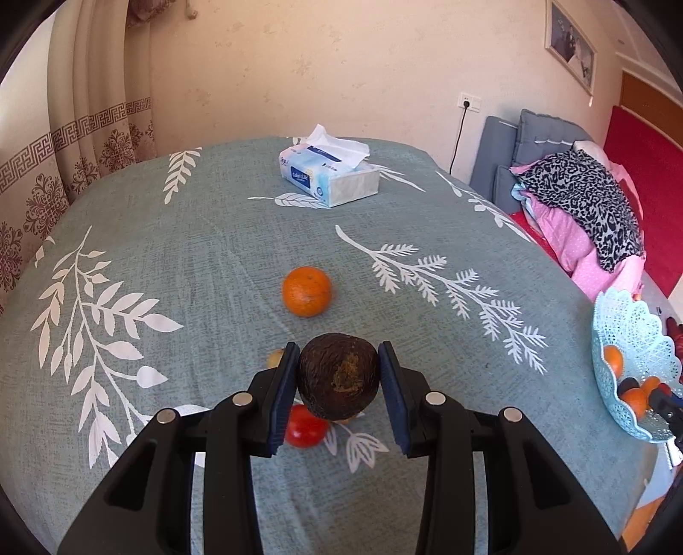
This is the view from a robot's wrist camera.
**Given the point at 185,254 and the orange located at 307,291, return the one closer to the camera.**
the orange located at 307,291

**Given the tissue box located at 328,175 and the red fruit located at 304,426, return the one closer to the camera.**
the red fruit

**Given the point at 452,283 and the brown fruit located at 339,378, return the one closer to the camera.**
the brown fruit located at 339,378

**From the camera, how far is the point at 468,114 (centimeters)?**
112.5 cm

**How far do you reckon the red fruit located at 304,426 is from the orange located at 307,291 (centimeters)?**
9.7 cm

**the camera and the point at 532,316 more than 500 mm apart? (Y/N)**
N

